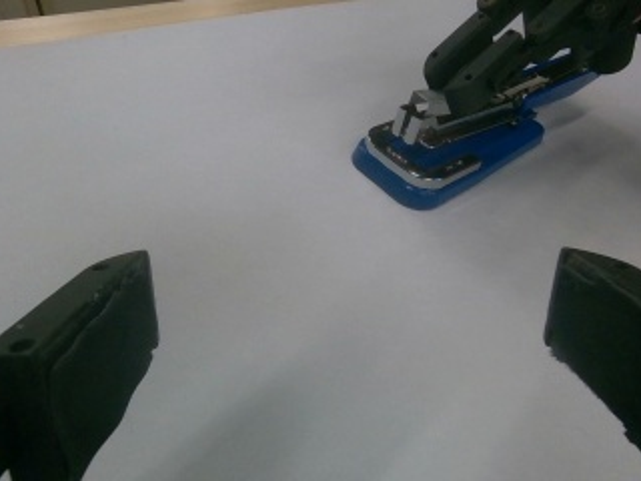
1. Point to a stapler, then give the depth in inches.
x=441, y=175, 8.8 inches
2. Point x=487, y=175 — depth? (Unit: inches)
approximately 9.9 inches
3. What distance separates point x=477, y=75 from the camera? (Unit: inches)
approximately 8.0 inches
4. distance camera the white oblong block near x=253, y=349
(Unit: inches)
I don't see any white oblong block in this image.
